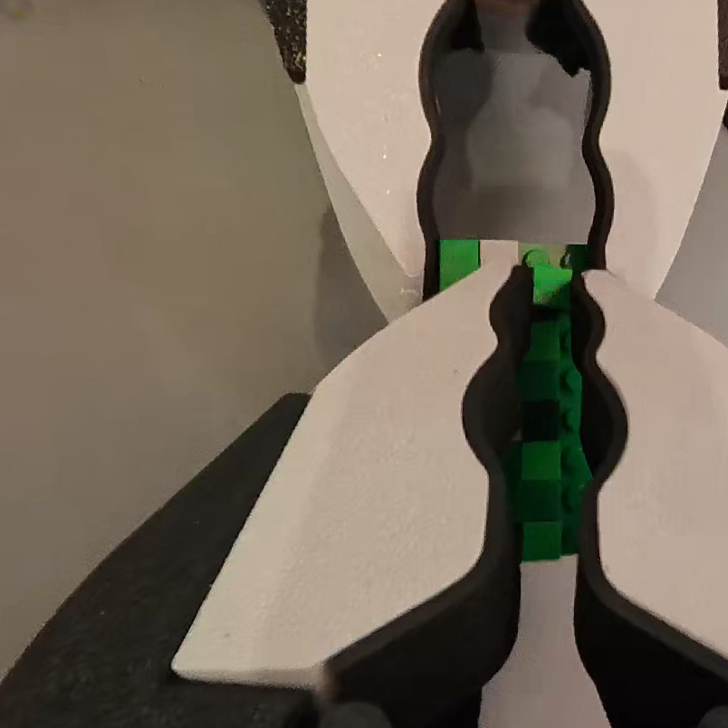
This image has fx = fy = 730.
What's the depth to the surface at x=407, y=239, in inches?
About 5.5 inches
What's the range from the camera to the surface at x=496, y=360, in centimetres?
About 9.9 centimetres
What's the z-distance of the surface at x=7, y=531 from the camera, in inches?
About 7.6 inches
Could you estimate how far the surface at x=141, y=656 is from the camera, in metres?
About 0.072 metres
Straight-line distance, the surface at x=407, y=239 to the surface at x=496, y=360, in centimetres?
About 4.8 centimetres
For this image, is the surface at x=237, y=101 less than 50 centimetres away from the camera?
Yes
